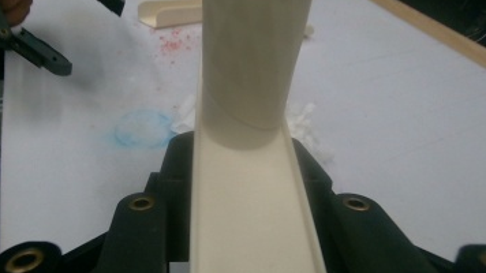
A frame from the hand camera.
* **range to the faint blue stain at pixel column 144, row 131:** 0.239 m
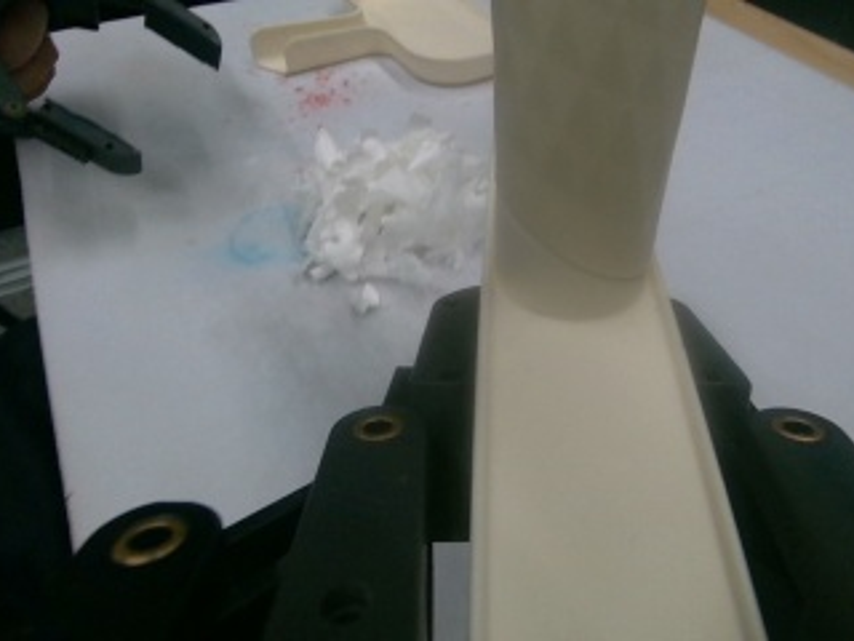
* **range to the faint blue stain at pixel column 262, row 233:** 0.284 m
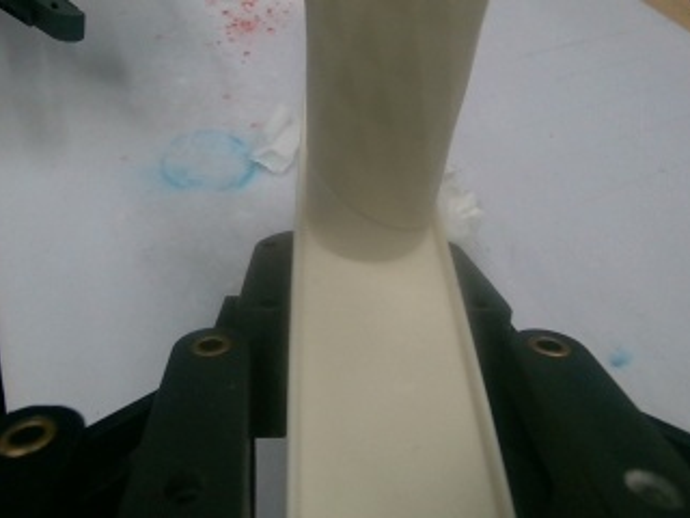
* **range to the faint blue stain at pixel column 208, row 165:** 0.238 m
